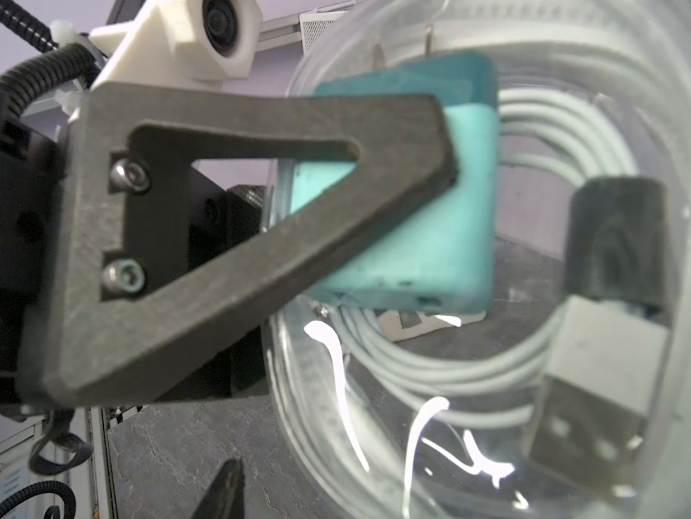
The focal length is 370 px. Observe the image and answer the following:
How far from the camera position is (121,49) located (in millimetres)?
98

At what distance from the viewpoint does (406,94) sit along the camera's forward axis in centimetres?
7.0

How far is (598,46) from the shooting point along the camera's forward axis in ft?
0.234

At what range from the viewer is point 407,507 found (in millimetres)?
71

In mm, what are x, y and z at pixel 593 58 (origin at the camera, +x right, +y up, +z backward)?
(42, 32, -71)

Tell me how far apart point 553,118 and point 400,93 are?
2.7cm

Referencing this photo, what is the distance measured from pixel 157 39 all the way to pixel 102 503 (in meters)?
0.486

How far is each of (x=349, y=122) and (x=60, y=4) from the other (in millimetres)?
495

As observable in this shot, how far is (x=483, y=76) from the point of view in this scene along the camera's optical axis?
0.072m

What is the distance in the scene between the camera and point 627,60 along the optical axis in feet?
0.227

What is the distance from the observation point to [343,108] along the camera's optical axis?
0.071 meters

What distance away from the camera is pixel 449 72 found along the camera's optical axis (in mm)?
73

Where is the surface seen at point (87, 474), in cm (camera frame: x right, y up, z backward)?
(-32.1, -24.9, -41.8)

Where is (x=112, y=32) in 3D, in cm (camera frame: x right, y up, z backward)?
(-7.4, 6.7, -11.1)

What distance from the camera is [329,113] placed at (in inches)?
2.82

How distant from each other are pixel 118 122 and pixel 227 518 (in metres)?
0.079
